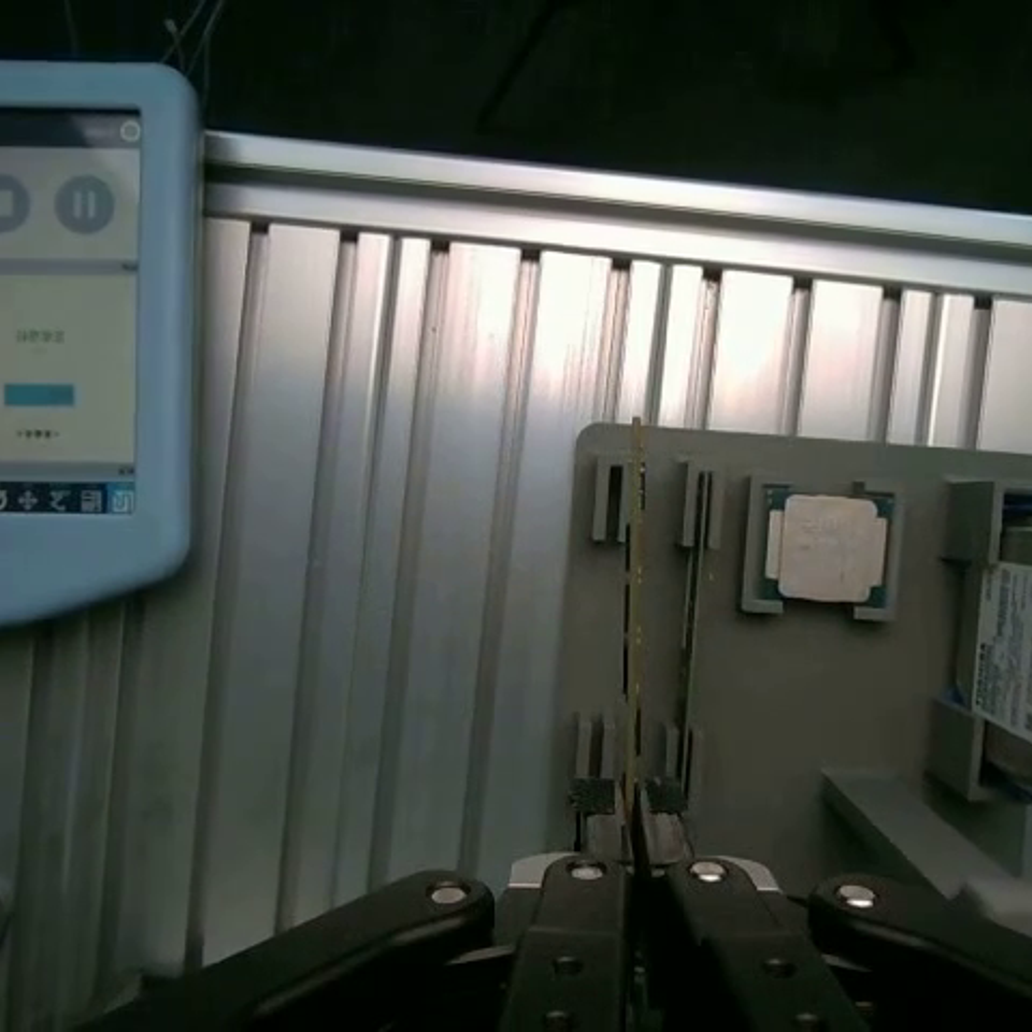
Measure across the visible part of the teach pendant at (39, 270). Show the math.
Actual size ≈ 22.1 cm
Edges: (39, 63), (39, 618)
Size in the image = 618 - 63 = 555 px
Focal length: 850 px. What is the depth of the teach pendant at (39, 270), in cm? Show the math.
Depth = focal length × actual size / size in the image = 850 × 22.1 / 555 = 33.8 cm
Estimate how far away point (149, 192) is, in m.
0.338
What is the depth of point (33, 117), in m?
0.337
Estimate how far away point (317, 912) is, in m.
0.372
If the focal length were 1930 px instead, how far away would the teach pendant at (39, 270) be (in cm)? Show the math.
Depth = focal length × actual size / size in the image = 1930 × 22.1 / 555 = 76.9 cm
